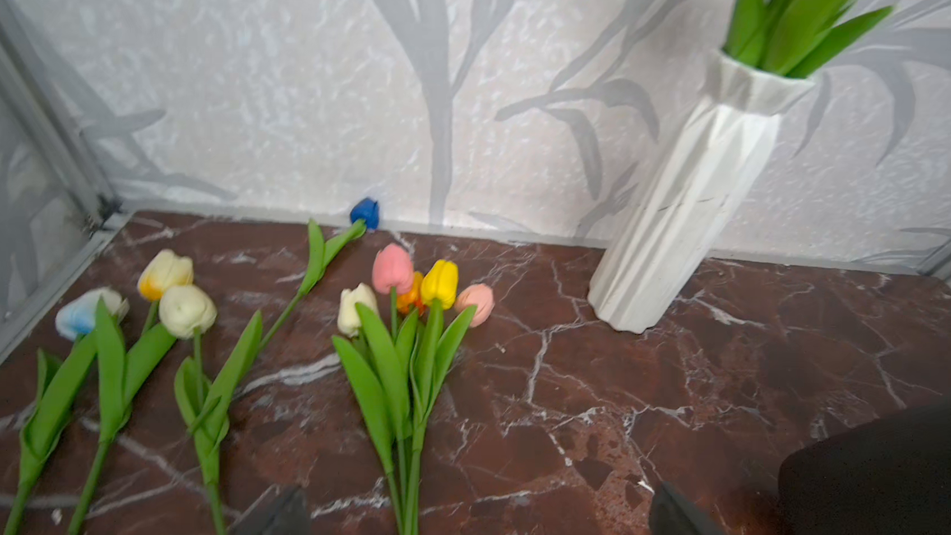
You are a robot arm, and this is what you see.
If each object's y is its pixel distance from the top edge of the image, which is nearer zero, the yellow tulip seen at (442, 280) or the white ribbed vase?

the white ribbed vase

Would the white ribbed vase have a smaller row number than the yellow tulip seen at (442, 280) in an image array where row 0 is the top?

yes

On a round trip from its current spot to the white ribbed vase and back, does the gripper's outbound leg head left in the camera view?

no

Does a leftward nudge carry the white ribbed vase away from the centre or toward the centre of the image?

toward the centre

